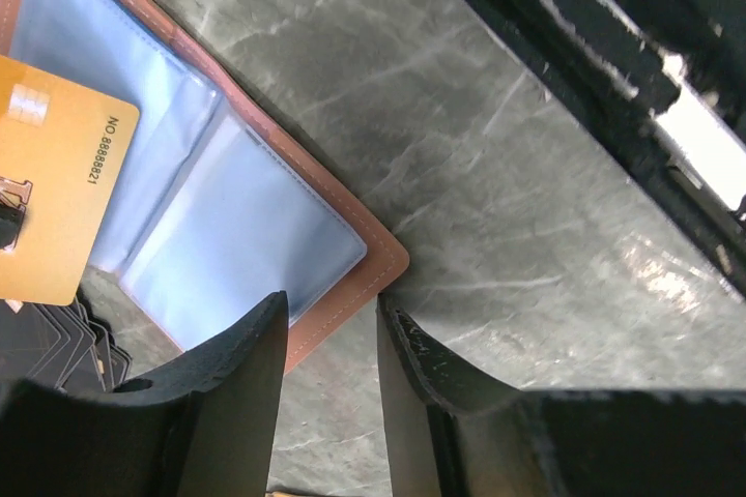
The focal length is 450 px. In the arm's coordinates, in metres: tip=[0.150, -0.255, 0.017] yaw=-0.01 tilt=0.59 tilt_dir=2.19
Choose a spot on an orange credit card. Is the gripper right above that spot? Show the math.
Orange credit card: at (23, 137)
Going straight down, the gripper lands at: (338, 295)
Error right in the image ≈ -0.086 m
Error up in the image ≈ 0.053 m
Image right, in the arm's axes = (cos(yaw), sin(yaw)) = (cos(-0.01), sin(-0.01)) = (1.000, -0.010)
Image up, in the arm's axes = (-sin(yaw), cos(yaw)) = (0.010, 1.000)
Move = error right * image right + error up * image up = -0.086 * (1.000, -0.010) + 0.053 * (0.010, 1.000) = (-0.085, 0.054) m
New position = tip + move = (0.150, -0.255) + (-0.085, 0.054) = (0.065, -0.201) m
Length of the move = sqrt((-0.085)^2 + 0.054^2) = 0.101 m
Lined up (within 0.02 m)? 0.101 >= 0.02, so no
